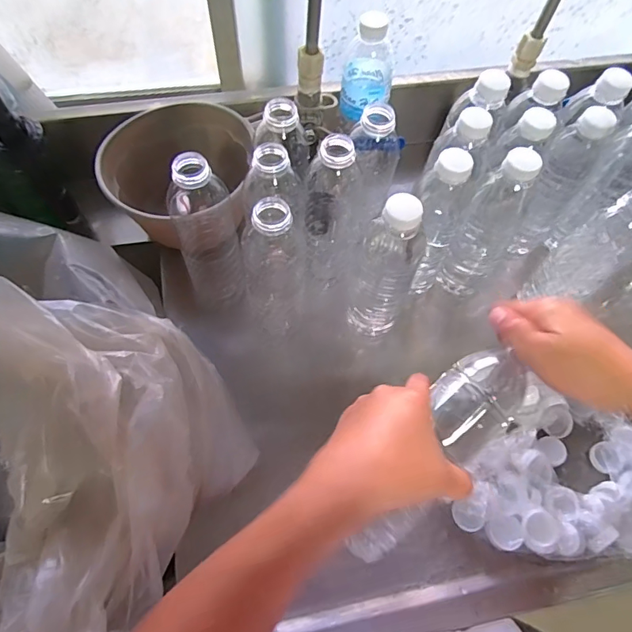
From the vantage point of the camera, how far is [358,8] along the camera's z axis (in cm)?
59.5

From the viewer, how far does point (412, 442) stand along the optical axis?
1.024ft

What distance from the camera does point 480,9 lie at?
0.627 metres

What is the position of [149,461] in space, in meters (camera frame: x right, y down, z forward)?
(-0.137, 0.120, 0.376)

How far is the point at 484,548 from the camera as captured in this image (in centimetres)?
46.1

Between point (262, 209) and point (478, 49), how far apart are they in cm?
51.7

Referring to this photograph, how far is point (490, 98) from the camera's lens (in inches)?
17.79

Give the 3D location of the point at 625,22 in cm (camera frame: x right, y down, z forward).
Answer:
(46.9, -44.6, 69.0)

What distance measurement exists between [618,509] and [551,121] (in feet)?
1.255

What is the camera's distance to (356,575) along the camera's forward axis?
1.427ft

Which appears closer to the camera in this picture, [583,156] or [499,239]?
[583,156]

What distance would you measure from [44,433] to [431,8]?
0.682 metres

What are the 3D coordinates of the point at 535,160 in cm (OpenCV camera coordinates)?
(19.5, -13.8, 40.5)

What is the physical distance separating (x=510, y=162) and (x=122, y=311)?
382 mm

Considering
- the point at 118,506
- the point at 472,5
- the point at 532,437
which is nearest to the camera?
the point at 118,506

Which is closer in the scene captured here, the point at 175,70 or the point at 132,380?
the point at 132,380

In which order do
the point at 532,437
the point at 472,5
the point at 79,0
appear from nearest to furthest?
1. the point at 532,437
2. the point at 79,0
3. the point at 472,5

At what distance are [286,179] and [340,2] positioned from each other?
1.071 ft

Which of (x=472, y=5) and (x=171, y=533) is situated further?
(x=472, y=5)

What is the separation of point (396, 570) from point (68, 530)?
0.299m

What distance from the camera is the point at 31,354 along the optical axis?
0.360 meters

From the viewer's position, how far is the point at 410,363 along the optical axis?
60.7 centimetres

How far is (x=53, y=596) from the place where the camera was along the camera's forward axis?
0.346 m
